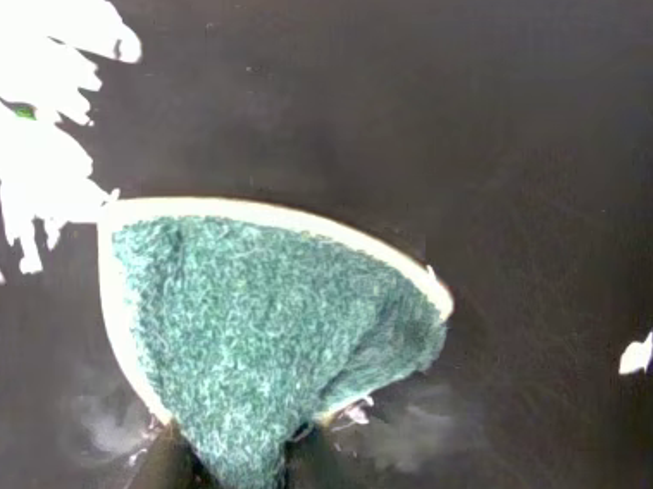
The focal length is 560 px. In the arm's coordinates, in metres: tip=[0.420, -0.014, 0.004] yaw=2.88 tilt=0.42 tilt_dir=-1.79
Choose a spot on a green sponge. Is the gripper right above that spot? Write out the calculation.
Green sponge: at (264, 315)
Going straight down, the gripper lands at: (241, 436)
Offset right in the picture ~ 0.003 m
Offset up in the picture ~ 0.023 m
Picture right, in the arm's axes = (cos(yaw), sin(yaw)) = (cos(2.88), sin(2.88)) = (-0.966, 0.259)
Picture up, in the arm's axes = (-sin(yaw), cos(yaw)) = (-0.259, -0.966)
Move = offset right * picture right + offset up * picture up = 0.003 * (-0.966, 0.259) + 0.023 * (-0.259, -0.966) = (-0.009, -0.021) m
Target = tip + move = (0.420, -0.014) + (-0.009, -0.021) = (0.411, -0.035) m
Length of the move = sqrt((-0.009)**2 + (-0.021)**2) = 0.023 m
Lined up (within 0.02 m)? 0.023 >= 0.02, so no
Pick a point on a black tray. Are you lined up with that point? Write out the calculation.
Black tray: at (488, 100)
Going straight down, the gripper lands at: (241, 436)
Offset right in the picture ~ 0.044 m
Offset up in the picture ~ 0.059 m
Picture right, in the arm's axes = (cos(yaw), sin(yaw)) = (cos(2.88), sin(2.88)) = (-0.966, 0.259)
Picture up, in the arm's axes = (-sin(yaw), cos(yaw)) = (-0.259, -0.966)
Move = offset right * picture right + offset up * picture up = 0.044 * (-0.966, 0.259) + 0.059 * (-0.259, -0.966) = (-0.058, -0.046) m
Target = tip + move = (0.420, -0.014) + (-0.058, -0.046) = (0.362, -0.060) m
Length of the move = sqrt((-0.058)**2 + (-0.046)**2) = 0.074 m
Lined up (within 0.02 m)? 0.074 >= 0.02, so no
